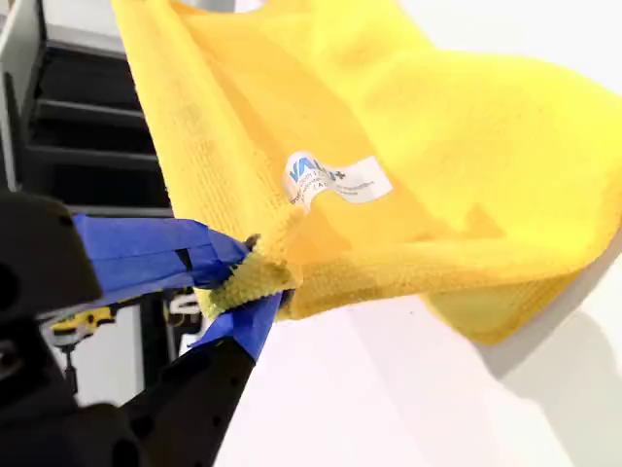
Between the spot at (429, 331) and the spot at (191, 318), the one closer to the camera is the spot at (429, 331).
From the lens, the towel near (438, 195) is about 0.189 m away.
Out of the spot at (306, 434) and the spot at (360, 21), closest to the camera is the spot at (360, 21).
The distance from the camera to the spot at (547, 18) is 0.162 m.
